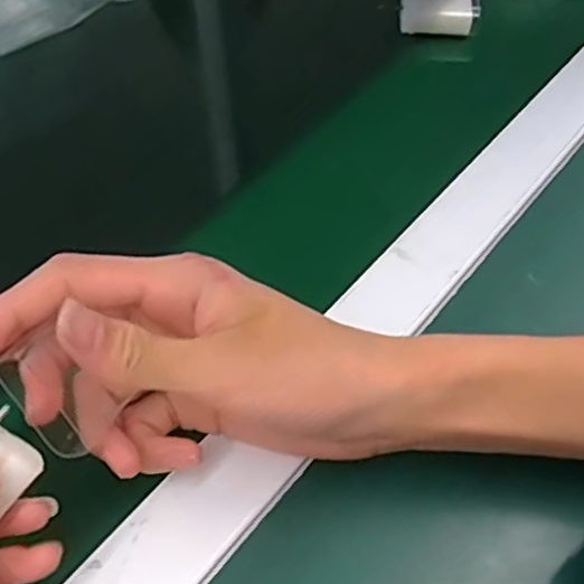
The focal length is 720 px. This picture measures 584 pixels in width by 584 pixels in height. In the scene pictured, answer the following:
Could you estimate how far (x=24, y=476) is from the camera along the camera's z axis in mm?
222

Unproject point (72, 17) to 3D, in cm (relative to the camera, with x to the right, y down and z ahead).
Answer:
(-15.3, -19.0, 51.9)

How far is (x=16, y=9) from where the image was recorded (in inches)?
20.25

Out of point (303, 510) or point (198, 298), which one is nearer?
point (198, 298)

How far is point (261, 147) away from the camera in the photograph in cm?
91.6

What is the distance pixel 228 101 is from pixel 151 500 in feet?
2.20

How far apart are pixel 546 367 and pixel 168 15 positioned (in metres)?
0.98

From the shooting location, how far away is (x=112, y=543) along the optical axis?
0.896ft

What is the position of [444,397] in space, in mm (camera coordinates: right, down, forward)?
(55, 38, 255)

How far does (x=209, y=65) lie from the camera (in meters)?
0.86

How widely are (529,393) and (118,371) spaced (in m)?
0.14

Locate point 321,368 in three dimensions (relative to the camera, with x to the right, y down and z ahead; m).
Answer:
(0.010, 0.026, 0.241)

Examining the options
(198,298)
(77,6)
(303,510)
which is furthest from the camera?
(77,6)

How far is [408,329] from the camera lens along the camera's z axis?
34.7 cm

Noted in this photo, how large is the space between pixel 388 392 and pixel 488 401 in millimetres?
38

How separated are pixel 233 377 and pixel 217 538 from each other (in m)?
0.08

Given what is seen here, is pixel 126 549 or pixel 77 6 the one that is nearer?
pixel 126 549

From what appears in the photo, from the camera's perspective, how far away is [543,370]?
259 mm

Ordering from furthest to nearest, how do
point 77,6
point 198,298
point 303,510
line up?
1. point 77,6
2. point 303,510
3. point 198,298

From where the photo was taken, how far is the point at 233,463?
28.7cm

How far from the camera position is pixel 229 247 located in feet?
2.44
